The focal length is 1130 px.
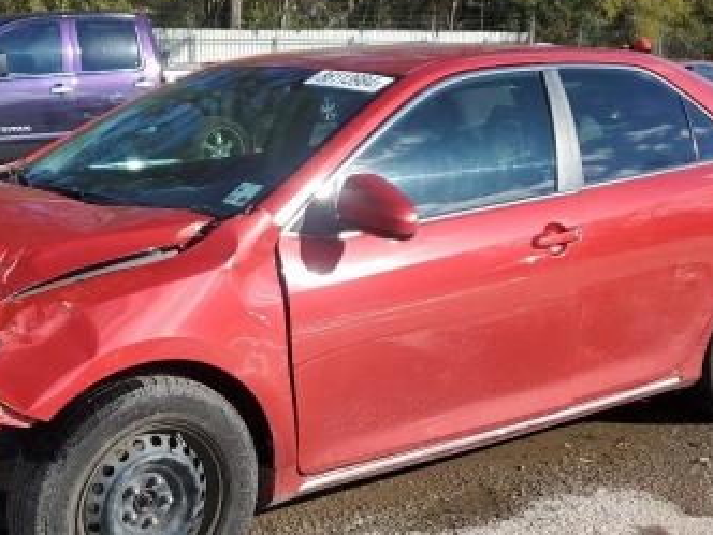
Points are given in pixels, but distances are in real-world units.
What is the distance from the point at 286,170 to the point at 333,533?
4.47 ft

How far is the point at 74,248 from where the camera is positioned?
326 centimetres

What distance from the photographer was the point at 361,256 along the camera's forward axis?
377cm

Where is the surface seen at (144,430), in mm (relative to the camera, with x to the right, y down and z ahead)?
(-628, 485, 3299)

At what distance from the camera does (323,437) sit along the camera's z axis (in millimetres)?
3744

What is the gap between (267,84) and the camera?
4.44m

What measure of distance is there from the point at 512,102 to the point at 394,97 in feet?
2.00

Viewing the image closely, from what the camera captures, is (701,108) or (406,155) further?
(701,108)

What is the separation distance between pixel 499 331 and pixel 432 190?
57 centimetres

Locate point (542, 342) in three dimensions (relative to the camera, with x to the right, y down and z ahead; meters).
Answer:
(0.70, 0.29, 4.33)

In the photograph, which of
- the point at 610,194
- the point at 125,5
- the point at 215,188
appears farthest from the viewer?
the point at 125,5

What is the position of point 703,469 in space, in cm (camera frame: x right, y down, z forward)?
(149, 87, 498)

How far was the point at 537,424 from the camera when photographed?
4455mm

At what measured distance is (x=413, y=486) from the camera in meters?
4.62

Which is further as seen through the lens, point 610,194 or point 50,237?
point 610,194

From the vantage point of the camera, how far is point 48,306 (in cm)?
313

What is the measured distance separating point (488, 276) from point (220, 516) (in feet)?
4.29

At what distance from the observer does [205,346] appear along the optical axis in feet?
11.0

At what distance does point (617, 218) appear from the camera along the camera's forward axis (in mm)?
4535

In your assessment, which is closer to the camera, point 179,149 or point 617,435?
point 179,149

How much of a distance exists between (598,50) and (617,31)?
3873 centimetres

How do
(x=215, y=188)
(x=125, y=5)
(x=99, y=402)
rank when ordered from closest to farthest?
(x=99, y=402), (x=215, y=188), (x=125, y=5)

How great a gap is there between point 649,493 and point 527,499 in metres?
0.53
